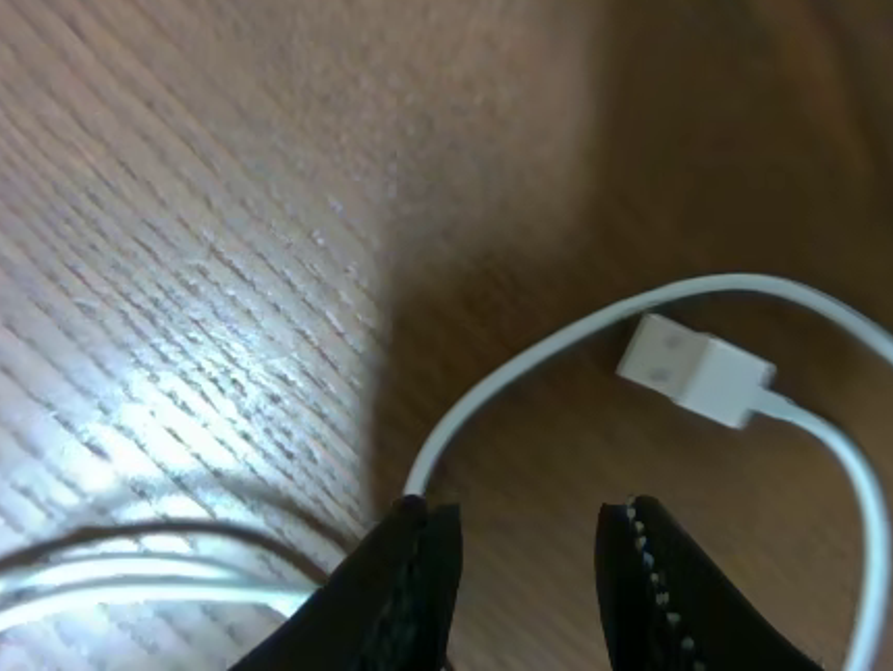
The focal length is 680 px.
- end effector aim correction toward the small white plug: Right 2.9 cm, then up 0.8 cm
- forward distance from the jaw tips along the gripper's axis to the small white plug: 3.4 cm
